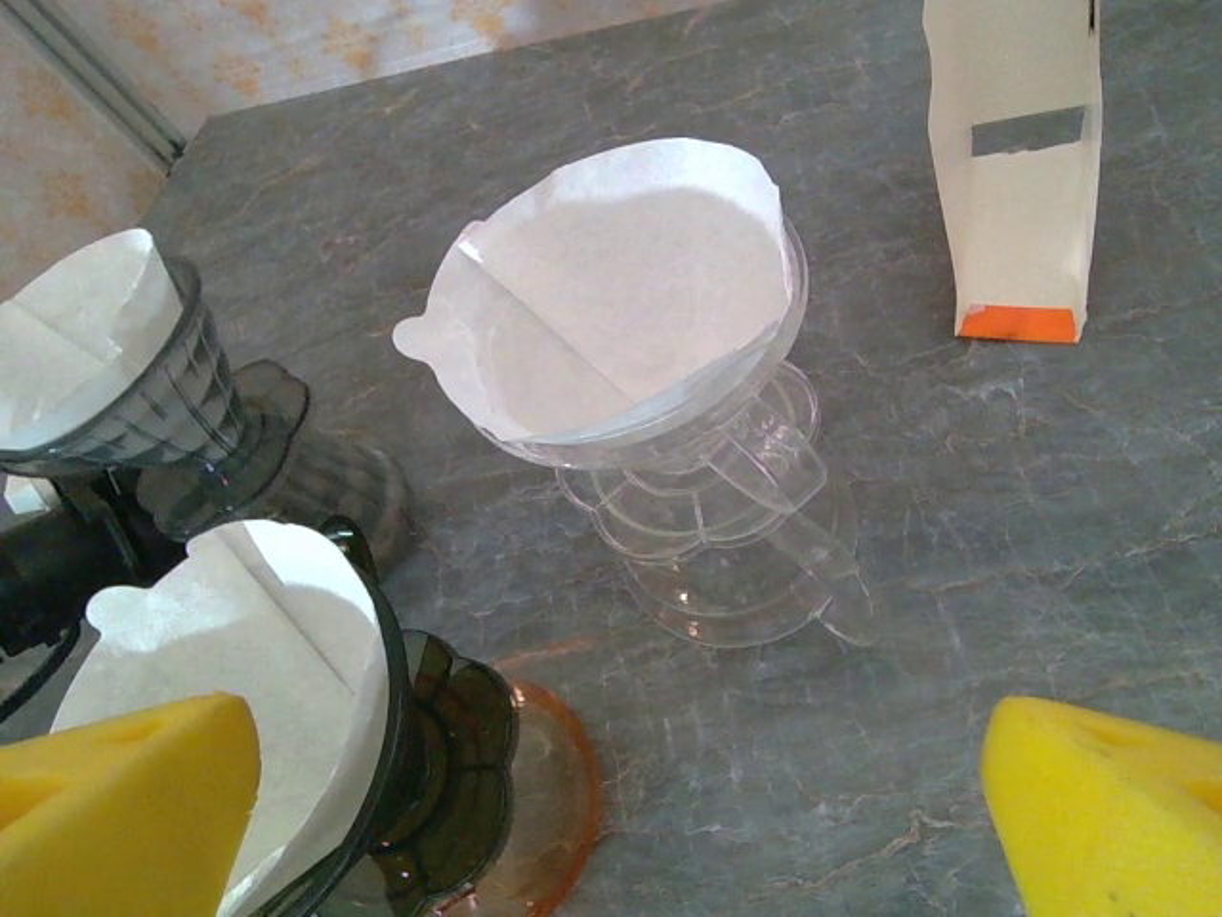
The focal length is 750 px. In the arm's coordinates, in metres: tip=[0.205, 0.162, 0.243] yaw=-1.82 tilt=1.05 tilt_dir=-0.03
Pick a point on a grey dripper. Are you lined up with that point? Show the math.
Grey dripper: pixel (182, 383)
Where the gripper would land if lowered vertically: (841, 855)
Gap right in the image ≈ -0.207 m
Gap up in the image ≈ 0.159 m
Image right, in the arm's axes = (cos(yaw), sin(yaw)) = (cos(-1.82), sin(-1.82)) = (-0.247, -0.969)
Image up, in the arm's axes = (-sin(yaw), cos(yaw)) = (0.969, -0.247)
Move = gap right · image right + gap up · image up = -0.207 · (-0.247, -0.969) + 0.159 · (0.969, -0.247) = (0.205, 0.161) m
New position = tip + move = (0.205, 0.162) + (0.205, 0.161) = (0.410, 0.323) m
Length of the move = √(0.205² + 0.161²) = 0.261 m
Lined up (within 0.02 m)? 0.261 ≥ 0.02, so no
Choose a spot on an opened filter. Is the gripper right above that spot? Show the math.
Opened filter: pixel (621, 287)
Where the gripper would land if lowered vertically: (841, 855)
Gap right in the image ≈ -0.027 m
Gap up in the image ≈ 0.155 m
Image right, in the arm's axes = (cos(yaw), sin(yaw)) = (cos(-1.82), sin(-1.82)) = (-0.247, -0.969)
Image up, in the arm's axes = (-sin(yaw), cos(yaw)) = (0.969, -0.247)
Move = gap right · image right + gap up · image up = -0.027 · (-0.247, -0.969) + 0.155 · (0.969, -0.247) = (0.157, -0.012) m
New position = tip + move = (0.205, 0.162) + (0.157, -0.012) = (0.362, 0.150) m
Length of the move = √(0.157² + (-0.012)²) = 0.157 m
Lined up (within 0.02 m)? 0.157 ≥ 0.02, so no
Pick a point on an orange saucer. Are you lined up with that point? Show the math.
Orange saucer: pixel (562, 797)
Where the gripper would land if lowered vertically: (841, 855)
Gap right in the image ≈ -0.107 m
Gap up in the image ≈ 0.024 m
Image right, in the arm's axes = (cos(yaw), sin(yaw)) = (cos(-1.82), sin(-1.82)) = (-0.247, -0.969)
Image up, in the arm's axes = (-sin(yaw), cos(yaw)) = (0.969, -0.247)
Move = gap right · image right + gap up · image up = -0.107 · (-0.247, -0.969) + 0.024 · (0.969, -0.247) = (0.050, 0.098) m
New position = tip + move = (0.205, 0.162) + (0.050, 0.098) = (0.255, 0.260) m
Length of the move = √(0.050² + 0.098²) = 0.110 m
Lined up (within 0.02 m)? 0.110 ≥ 0.02, so no
